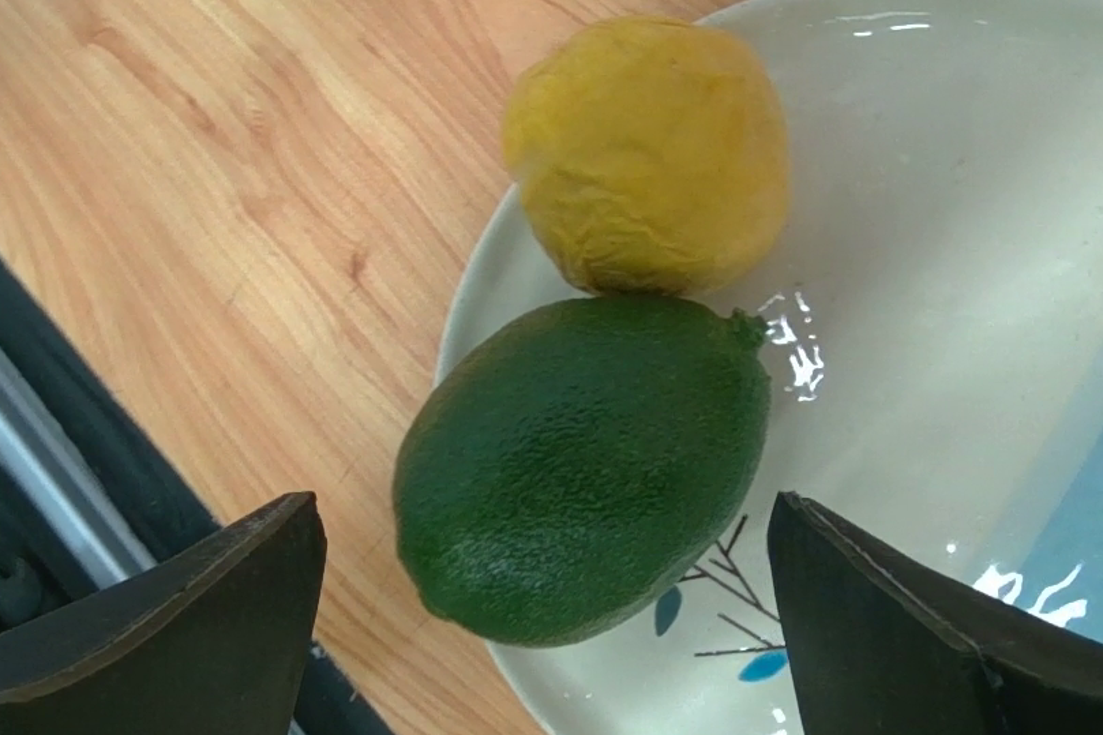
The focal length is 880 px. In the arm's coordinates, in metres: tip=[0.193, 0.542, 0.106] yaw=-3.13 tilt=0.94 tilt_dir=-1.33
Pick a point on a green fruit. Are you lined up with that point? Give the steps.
Green fruit: pixel (582, 468)
Going straight down, the gripper lands at: (562, 515)
Offset right in the image ≈ 0.003 m
Offset up in the image ≈ 0.009 m
Image right, in the arm's axes = (cos(yaw), sin(yaw)) = (cos(-3.13), sin(-3.13)) = (-1.000, -0.012)
Image up, in the arm's axes = (-sin(yaw), cos(yaw)) = (0.012, -1.000)
Move = offset right * image right + offset up * image up = 0.003 * (-1.000, -0.012) + 0.009 * (0.012, -1.000) = (-0.003, -0.009) m
Target = tip + move = (0.193, 0.542) + (-0.003, -0.009) = (0.190, 0.533) m
Length of the move = sqrt((-0.003)^2 + (-0.009)^2) = 0.009 m
Lined up (within 0.02 m)? 0.009 < 0.02, so yes
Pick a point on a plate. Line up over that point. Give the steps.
Plate: pixel (1038, 239)
Going straight down, the gripper lands at: (562, 515)
Offset right in the image ≈ 0.091 m
Offset up in the image ≈ 0.057 m
Image right, in the arm's axes = (cos(yaw), sin(yaw)) = (cos(-3.13), sin(-3.13)) = (-1.000, -0.012)
Image up, in the arm's axes = (-sin(yaw), cos(yaw)) = (0.012, -1.000)
Move = offset right * image right + offset up * image up = 0.091 * (-1.000, -0.012) + 0.057 * (0.012, -1.000) = (-0.090, -0.058) m
Target = tip + move = (0.193, 0.542) + (-0.090, -0.058) = (0.103, 0.484) m
Length of the move = sqrt((-0.090)^2 + (-0.058)^2) = 0.107 m
Lined up already (within 0.02 m)? 0.107 >= 0.02, so no
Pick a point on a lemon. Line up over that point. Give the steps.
Lemon: pixel (644, 153)
Going straight down, the gripper lands at: (562, 515)
Offset right in the image ≈ 0.015 m
Offset up in the image ≈ 0.066 m
Image right, in the arm's axes = (cos(yaw), sin(yaw)) = (cos(-3.13), sin(-3.13)) = (-1.000, -0.012)
Image up, in the arm's axes = (-sin(yaw), cos(yaw)) = (0.012, -1.000)
Move = offset right * image right + offset up * image up = 0.015 * (-1.000, -0.012) + 0.066 * (0.012, -1.000) = (-0.014, -0.066) m
Target = tip + move = (0.193, 0.542) + (-0.014, -0.066) = (0.179, 0.476) m
Length of the move = sqrt((-0.014)^2 + (-0.066)^2) = 0.067 m
Lined up already (within 0.02 m)? 0.067 >= 0.02, so no
